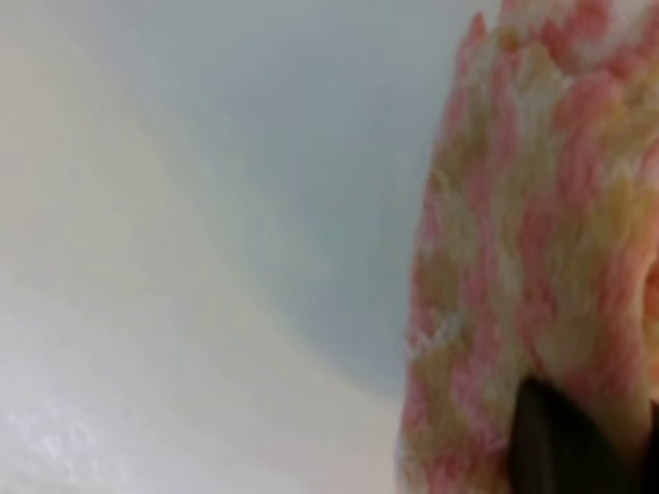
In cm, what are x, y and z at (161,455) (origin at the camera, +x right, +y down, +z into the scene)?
(-3.4, 4.1, 13.7)

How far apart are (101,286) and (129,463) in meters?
0.040

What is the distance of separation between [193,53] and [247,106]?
14 mm

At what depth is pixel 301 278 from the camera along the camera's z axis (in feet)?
0.417

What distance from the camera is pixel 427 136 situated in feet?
0.392

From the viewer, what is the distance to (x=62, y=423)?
13.8 centimetres

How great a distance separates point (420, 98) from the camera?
0.119 m

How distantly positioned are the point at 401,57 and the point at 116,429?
0.097 metres

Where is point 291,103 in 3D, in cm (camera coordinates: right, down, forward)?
(-0.5, -3.1, 12.1)

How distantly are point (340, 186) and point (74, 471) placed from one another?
86 millimetres

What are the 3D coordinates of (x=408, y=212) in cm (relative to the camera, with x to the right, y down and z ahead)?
(1.8, -1.0, 12.2)

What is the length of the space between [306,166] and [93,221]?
0.149 feet

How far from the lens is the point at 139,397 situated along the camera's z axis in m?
0.135

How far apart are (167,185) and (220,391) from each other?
0.146 ft

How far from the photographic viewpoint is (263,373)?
13.1 centimetres

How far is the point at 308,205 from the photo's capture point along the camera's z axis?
0.124m

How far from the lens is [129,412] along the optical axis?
13.6 centimetres

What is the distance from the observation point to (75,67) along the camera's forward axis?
0.408 ft
